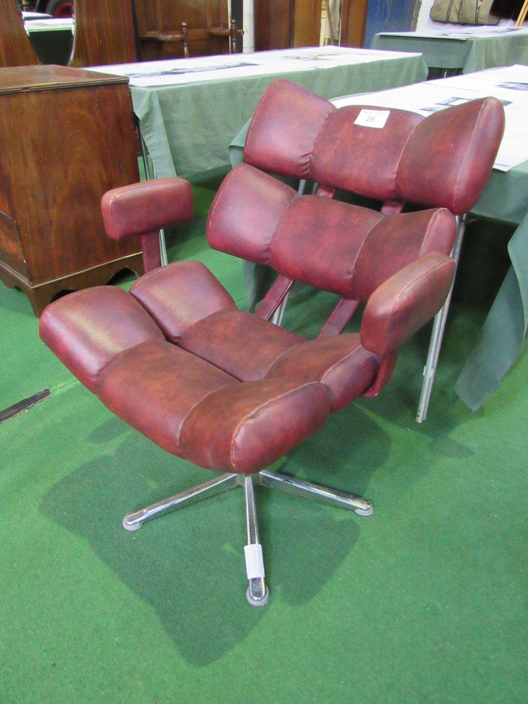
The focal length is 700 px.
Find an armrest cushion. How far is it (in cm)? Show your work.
Pixel: (406, 302)
Edge pixels: (364, 347), (449, 257)
Size in the image = √((449 - 364)² + (347 - 257)²) = 124 px
Real size ≈ 20.4 cm
Distance from the camera = focal length × real size / size in the image = 700 × 20.4 / 124 = 115.2 cm
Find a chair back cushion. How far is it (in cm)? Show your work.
Pixel: (381, 152)
Edge pixels: (248, 133), (493, 160)
Size in the image = √((493 - 248)² + (160 - 133)²) = 246 px
Real size ≈ 52.2 cm
Distance from the camera = focal length × real size / size in the image = 700 × 52.2 / 246 = 148.5 cm
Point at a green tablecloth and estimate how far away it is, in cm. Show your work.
Pixel: (234, 102)
Edge pixels: (143, 136), (420, 60)
Size in the image = √((420 - 143)² + (136 - 60)²) = 287 px
Real size ≈ 98.9 cm
Distance from the camera = focal length × real size / size in the image = 700 × 98.9 / 287 = 241.2 cm
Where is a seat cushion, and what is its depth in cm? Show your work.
Pixel: (253, 424)
Edge pixels: (182, 448), (327, 398)
Size in the image = √((327 - 182)² + (448 - 398)²) = 153 px
Real size ≈ 24.6 cm
Distance from the camera = focal length × real size / size in the image = 700 × 24.6 / 153 = 112.5 cm
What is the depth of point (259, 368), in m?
1.396
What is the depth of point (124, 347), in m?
1.390
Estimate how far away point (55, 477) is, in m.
1.634
